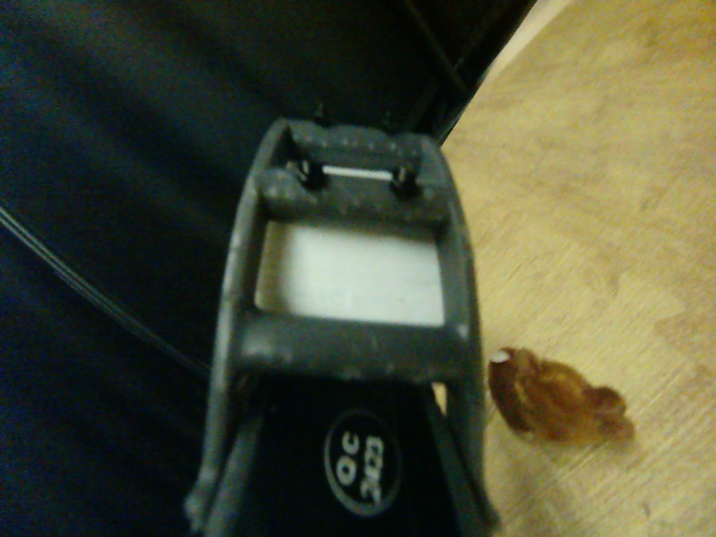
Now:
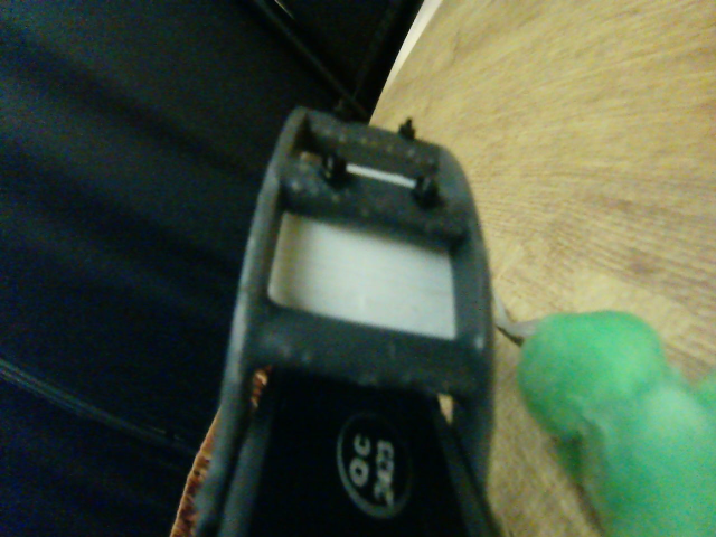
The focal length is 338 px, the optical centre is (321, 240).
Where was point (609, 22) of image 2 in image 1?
out of view
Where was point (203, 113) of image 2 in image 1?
[290, 73]
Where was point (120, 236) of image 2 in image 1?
[196, 198]
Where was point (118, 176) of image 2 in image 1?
[199, 135]
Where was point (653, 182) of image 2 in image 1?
out of view
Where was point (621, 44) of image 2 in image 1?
out of view
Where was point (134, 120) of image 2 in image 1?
[220, 75]
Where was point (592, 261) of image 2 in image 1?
out of view
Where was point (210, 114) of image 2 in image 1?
[298, 75]
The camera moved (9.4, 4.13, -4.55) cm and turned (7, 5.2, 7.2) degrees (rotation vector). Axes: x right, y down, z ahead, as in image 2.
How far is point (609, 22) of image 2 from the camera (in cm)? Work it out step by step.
In image 1: out of view, so can't triangulate
Depth: about 16.2 cm
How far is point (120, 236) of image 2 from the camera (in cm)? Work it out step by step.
In image 1: (196, 198)
Lens distortion: too large to triangulate
Depth: about 70.6 cm
